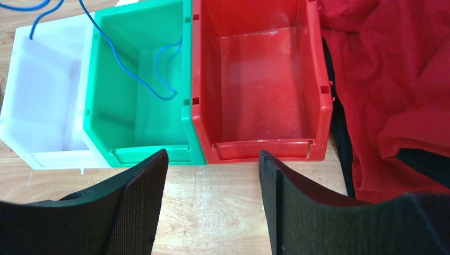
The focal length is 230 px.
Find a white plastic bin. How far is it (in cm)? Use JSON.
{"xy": [42, 133], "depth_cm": 30.7}
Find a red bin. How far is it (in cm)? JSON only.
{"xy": [263, 105], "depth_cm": 27.6}
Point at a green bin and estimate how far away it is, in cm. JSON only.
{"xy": [136, 124], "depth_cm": 31.0}
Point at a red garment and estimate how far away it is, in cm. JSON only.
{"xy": [386, 35], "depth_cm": 22.1}
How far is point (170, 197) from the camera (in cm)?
28.3
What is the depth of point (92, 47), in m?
0.256
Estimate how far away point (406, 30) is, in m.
0.204
